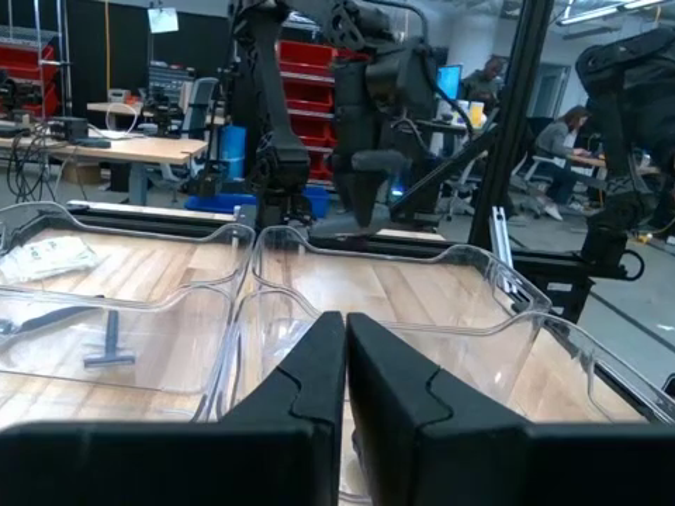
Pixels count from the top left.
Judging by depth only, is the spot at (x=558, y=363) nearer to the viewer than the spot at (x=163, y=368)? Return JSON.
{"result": false}
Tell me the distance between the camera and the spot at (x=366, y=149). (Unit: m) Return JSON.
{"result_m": 0.560}
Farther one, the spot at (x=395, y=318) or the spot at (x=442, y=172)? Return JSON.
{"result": "spot at (x=442, y=172)"}
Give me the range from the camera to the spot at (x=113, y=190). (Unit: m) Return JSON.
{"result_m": 3.443}
